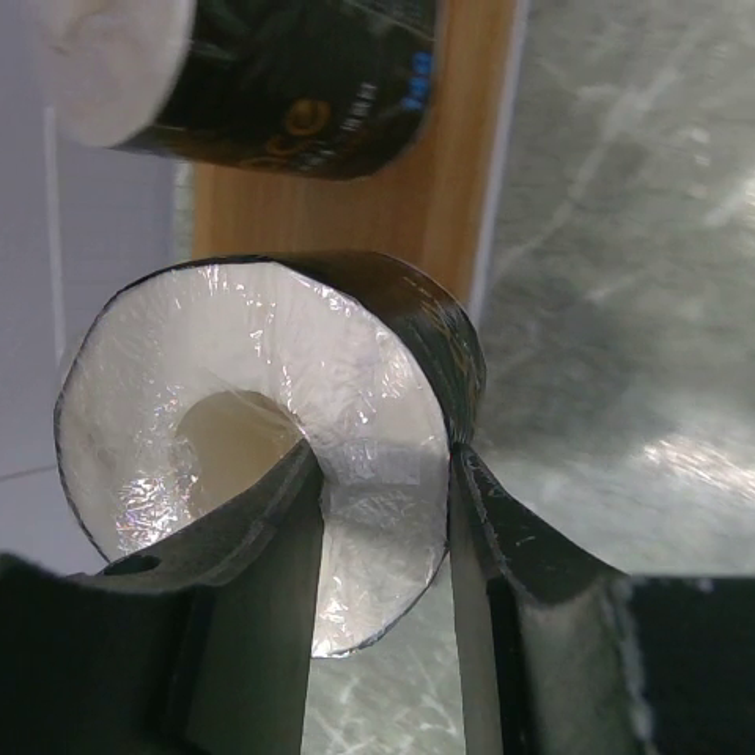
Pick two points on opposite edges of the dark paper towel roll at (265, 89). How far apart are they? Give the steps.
True size ≈ 12.4 cm
Edge pixels: (47, 89), (430, 89)
Size in the image = 430 - 47 = 383 px
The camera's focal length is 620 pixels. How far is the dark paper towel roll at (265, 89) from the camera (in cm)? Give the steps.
Distance from the camera = focal length × true size / size in the image = 620 × 12.4 / 383 = 20.1 cm
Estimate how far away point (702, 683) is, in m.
0.030
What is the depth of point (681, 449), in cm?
20.3
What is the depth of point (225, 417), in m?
0.143
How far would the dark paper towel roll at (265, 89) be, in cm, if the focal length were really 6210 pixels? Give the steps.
Distance from the camera = focal length × true size / size in the image = 6210 × 12.4 / 383 = 201.1 cm
